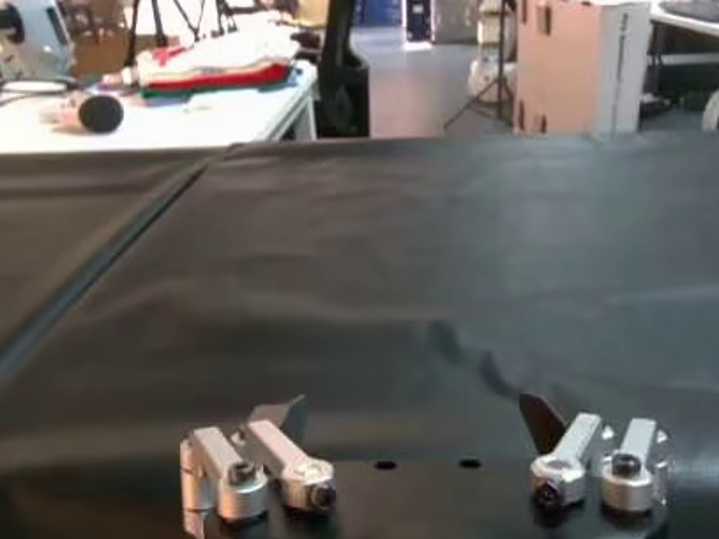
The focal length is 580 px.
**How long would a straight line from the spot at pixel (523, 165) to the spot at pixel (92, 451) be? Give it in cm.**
51.7 centimetres.

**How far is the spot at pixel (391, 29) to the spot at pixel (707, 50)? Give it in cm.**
385.9 centimetres.

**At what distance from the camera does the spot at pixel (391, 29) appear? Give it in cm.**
664.6 centimetres.

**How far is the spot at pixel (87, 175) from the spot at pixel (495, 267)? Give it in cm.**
53.7 centimetres.

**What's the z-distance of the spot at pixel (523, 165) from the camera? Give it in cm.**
65.4 centimetres.

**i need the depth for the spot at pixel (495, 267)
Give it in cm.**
46.8 centimetres.

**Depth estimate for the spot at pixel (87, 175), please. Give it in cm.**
73.8 centimetres.

